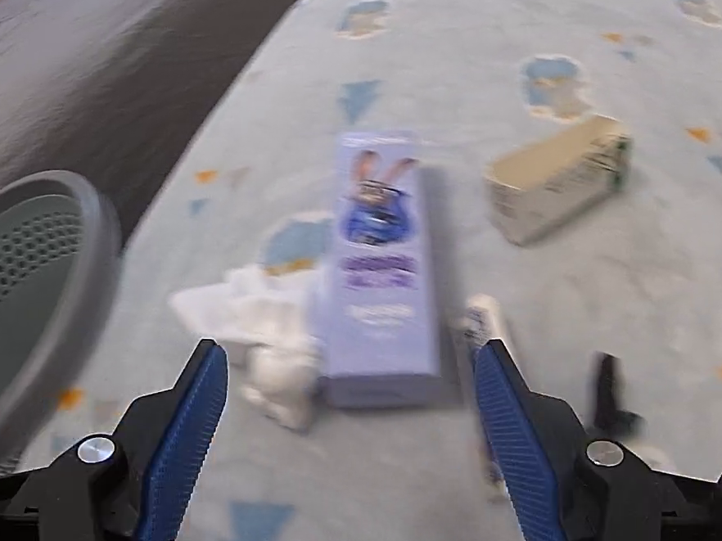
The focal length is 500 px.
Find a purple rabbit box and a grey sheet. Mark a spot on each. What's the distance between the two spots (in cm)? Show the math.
Purple rabbit box: pixel (377, 322), depth ~ 20.2 cm
Grey sheet: pixel (95, 71), depth ~ 55.1 cm
Offset in the image plane ~ 41.2 cm
Depth offset = 55.1 - 20.2 = 34.9 cm
Distance = sqrt(offset in the image plane**2 + depth offset**2) = sqrt(41.2**2 + 34.9**2) = 54.0 cm
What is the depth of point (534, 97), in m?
0.33
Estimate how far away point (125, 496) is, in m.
0.07
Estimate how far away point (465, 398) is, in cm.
20.8
